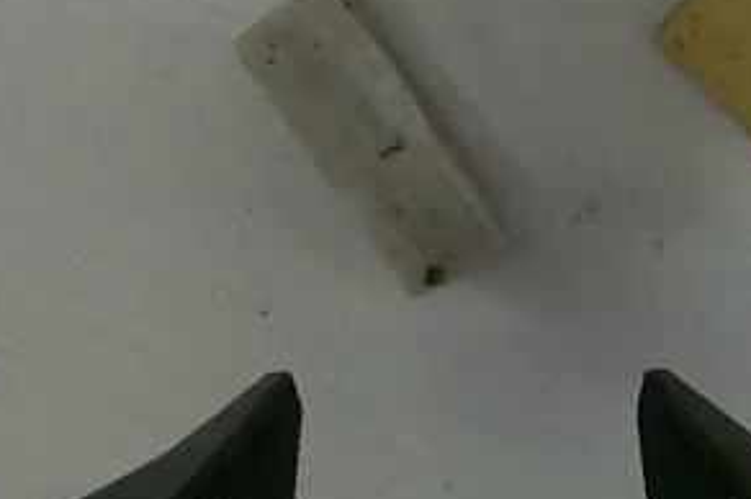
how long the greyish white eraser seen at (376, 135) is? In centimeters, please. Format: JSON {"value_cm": 5.2}
